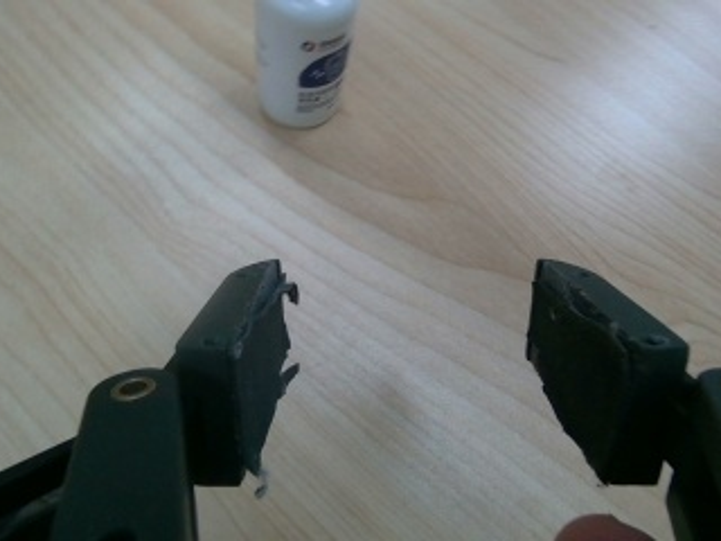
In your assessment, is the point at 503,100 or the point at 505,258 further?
the point at 503,100

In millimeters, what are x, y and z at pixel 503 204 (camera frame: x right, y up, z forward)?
(54, 25, 184)

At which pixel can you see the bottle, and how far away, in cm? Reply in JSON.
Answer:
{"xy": [307, 61], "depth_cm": 15.4}

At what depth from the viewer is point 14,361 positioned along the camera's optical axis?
0.14 metres

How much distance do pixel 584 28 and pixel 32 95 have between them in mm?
233

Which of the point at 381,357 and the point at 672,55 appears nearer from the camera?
the point at 381,357

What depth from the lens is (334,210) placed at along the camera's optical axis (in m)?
0.17

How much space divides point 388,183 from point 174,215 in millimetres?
75

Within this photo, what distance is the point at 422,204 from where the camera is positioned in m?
0.18

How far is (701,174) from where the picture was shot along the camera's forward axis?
207 millimetres

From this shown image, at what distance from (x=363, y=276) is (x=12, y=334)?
105mm

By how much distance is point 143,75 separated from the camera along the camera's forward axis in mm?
179

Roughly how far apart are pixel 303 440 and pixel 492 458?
0.192ft

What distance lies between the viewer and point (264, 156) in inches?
6.89

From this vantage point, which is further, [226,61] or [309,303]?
[226,61]

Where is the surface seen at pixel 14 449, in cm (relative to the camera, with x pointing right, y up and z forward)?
(-9.3, -4.8, 13.1)

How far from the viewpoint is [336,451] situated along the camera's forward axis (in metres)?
0.14

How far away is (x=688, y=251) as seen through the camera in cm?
19.1
